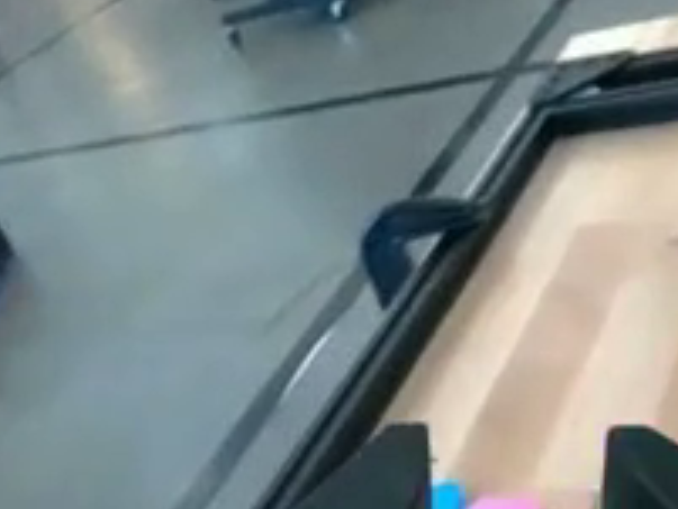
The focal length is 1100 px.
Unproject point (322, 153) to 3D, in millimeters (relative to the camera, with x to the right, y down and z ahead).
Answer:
(-43, -299, 3275)

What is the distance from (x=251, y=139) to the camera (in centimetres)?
358.7

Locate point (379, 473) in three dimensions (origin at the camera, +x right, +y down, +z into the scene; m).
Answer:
(0.004, 0.018, 0.091)

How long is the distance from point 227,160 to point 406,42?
2.588 feet

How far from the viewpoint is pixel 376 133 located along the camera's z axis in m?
3.243

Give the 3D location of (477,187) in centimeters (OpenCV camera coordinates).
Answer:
(8.6, -4.1, 67.2)

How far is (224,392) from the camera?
2.340 meters

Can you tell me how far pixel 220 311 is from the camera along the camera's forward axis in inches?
104.28

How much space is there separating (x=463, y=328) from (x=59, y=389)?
222.2cm

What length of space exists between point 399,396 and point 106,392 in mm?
2092

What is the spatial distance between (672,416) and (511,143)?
0.296 meters

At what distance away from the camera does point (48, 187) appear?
156.23 inches

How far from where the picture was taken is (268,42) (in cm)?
445.1

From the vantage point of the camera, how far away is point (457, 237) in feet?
2.067

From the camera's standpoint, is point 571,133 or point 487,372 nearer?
point 487,372

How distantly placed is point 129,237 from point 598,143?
2.692 m

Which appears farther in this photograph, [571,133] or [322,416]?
[571,133]

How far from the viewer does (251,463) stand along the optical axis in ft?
6.822

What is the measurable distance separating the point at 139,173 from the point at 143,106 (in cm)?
68.8

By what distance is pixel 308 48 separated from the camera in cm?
415.1
